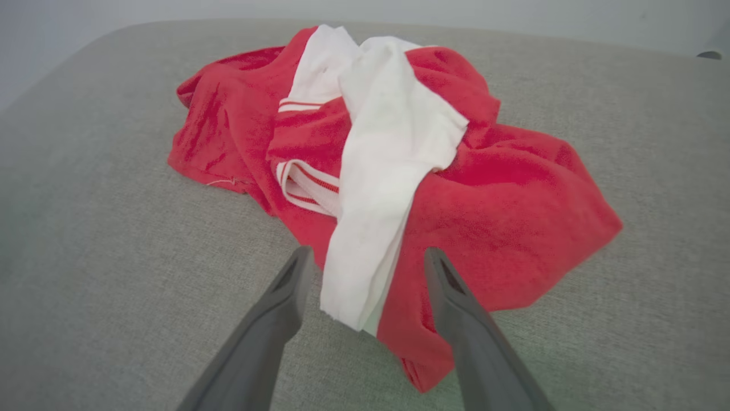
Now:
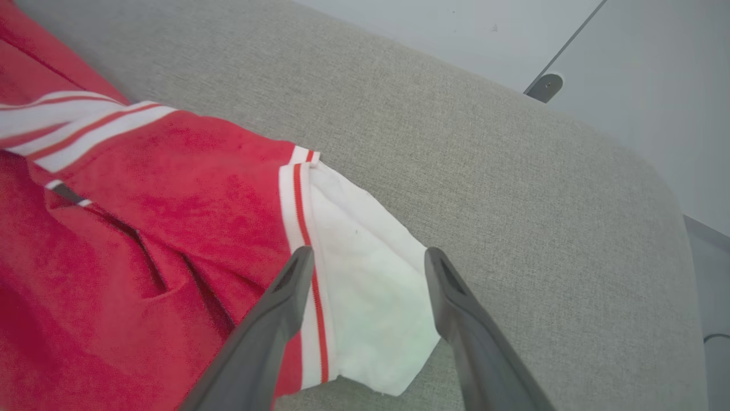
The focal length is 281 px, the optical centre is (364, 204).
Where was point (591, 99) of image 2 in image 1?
out of view
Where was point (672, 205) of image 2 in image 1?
out of view
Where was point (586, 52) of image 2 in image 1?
out of view
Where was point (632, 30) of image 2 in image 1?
out of view
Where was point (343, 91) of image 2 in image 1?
[559, 75]
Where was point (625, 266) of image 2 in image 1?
out of view
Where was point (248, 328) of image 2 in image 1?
on the gripper
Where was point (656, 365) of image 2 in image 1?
out of view
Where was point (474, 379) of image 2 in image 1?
on the gripper
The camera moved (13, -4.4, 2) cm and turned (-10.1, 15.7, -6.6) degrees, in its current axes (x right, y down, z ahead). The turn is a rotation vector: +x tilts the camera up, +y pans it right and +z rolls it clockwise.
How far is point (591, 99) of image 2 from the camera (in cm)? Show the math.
Match in image 1: out of view, so can't triangulate
Estimated depth ≈ 45.7 cm
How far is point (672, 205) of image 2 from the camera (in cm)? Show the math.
Match in image 1: out of view, so can't triangulate
Estimated depth ≈ 29.0 cm
